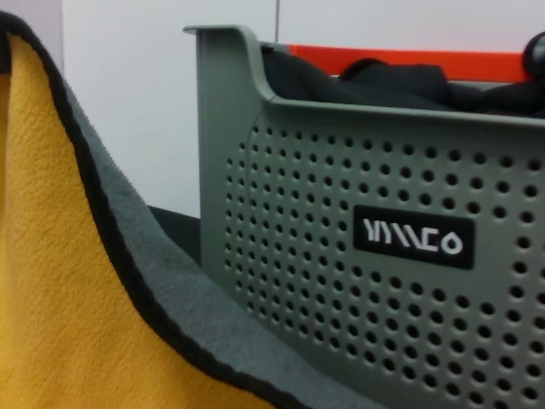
Operator: Does the spot at pixel column 519, row 271 or the spot at pixel column 329, row 349 sit farther from the camera?
Robot: the spot at pixel column 329, row 349
Operator: Estimate the distance from the camera to the storage box at column 335, row 215.
Robot: 28.4 cm
Operator: Find which of the spot at pixel column 464, row 389 and the spot at pixel column 251, row 298 lies farther from the camera.
Robot: the spot at pixel column 251, row 298
